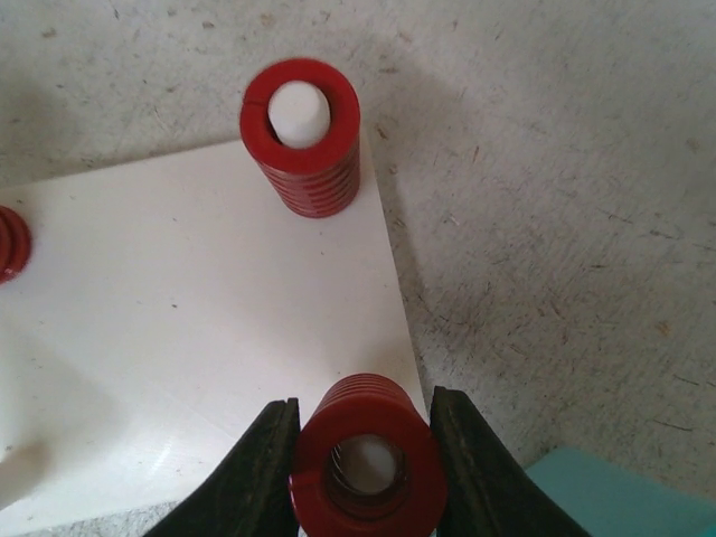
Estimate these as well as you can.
Estimate the camera's range to the spot at 328,449.
About 84 mm from the camera.
camera to the spot at 493,102 distance pls
About 171 mm from the camera.
I'm wondering how far the spot at 85,330 is from the spot at 49,157.
Just about 69 mm.
How far is the spot at 49,157 from where the picture was taken?
Somewhere near 166 mm.
